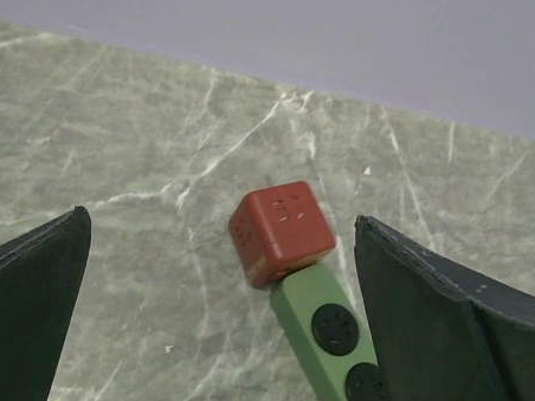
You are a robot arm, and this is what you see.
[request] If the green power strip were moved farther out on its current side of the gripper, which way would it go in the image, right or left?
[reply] Right.
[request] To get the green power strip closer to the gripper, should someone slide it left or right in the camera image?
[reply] Left.
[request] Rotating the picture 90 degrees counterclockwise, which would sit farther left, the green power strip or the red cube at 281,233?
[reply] The red cube.
